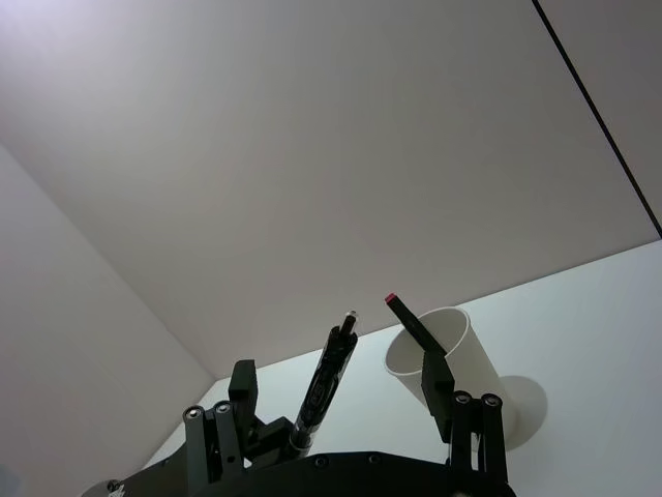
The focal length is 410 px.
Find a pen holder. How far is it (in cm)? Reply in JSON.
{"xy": [447, 323], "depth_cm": 39.5}
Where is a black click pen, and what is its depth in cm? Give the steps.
Location: (341, 342)
Opposite edges: (312, 380), (335, 389)
Apparent size = √((335 − 312)² + (389 − 380)²) = 25 px
True size ≈ 1.0 cm
Depth = focal length × true size ÷ apparent size = 410 × 1.0 ÷ 25 = 16.4 cm
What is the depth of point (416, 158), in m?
0.519
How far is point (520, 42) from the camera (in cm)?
40.9
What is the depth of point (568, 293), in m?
0.475
